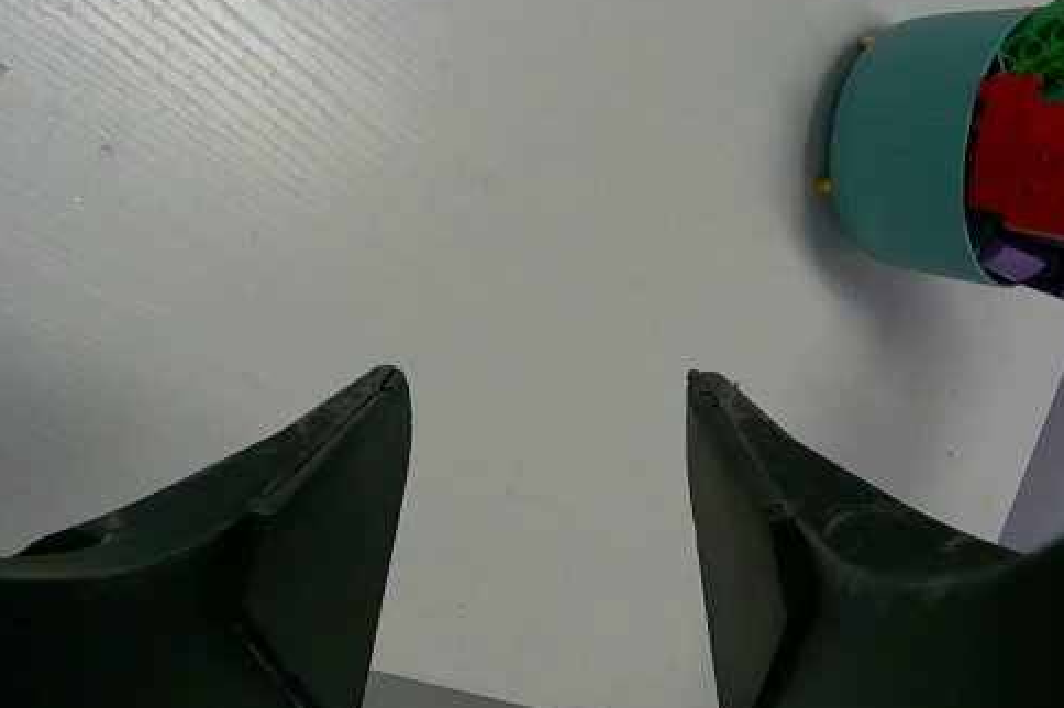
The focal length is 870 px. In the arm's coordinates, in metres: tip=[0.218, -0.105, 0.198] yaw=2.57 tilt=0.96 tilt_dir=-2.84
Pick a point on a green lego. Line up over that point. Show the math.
Green lego: at (1045, 47)
Going straight down, the gripper lands at: (184, 257)
Offset right in the picture ≈ 0.391 m
Offset up in the picture ≈ 0.082 m
Picture right, in the arm's axes = (cos(yaw), sin(yaw)) = (cos(2.57), sin(2.57)) = (-0.841, 0.541)
Picture up, in the arm's axes = (-sin(yaw), cos(yaw)) = (-0.541, -0.841)
Move = offset right * picture right + offset up * picture up = 0.391 * (-0.841, 0.541) + 0.082 * (-0.541, -0.841) = (-0.373, 0.143) m
Target = tip + move = (0.218, -0.105) + (-0.373, 0.143) = (-0.155, 0.038) m
Length of the move = sqrt((-0.373)^2 + 0.143^2) = 0.399 m
Lined up before moving (within 0.02 m)? 0.399 >= 0.02, so no
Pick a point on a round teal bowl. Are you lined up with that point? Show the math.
Round teal bowl: at (898, 141)
Going straight down, the gripper lands at: (184, 257)
Offset right in the picture ≈ 0.329 m
Offset up in the picture ≈ 0.033 m
Picture right, in the arm's axes = (cos(yaw), sin(yaw)) = (cos(2.57), sin(2.57)) = (-0.841, 0.541)
Picture up, in the arm's axes = (-sin(yaw), cos(yaw)) = (-0.541, -0.841)
Move = offset right * picture right + offset up * picture up = 0.329 * (-0.841, 0.541) + 0.033 * (-0.541, -0.841) = (-0.295, 0.150) m
Target = tip + move = (0.218, -0.105) + (-0.295, 0.150) = (-0.077, 0.045) m
Length of the move = sqrt((-0.295)^2 + 0.150^2) = 0.331 m
Lined up (within 0.02 m)? 0.331 >= 0.02, so no
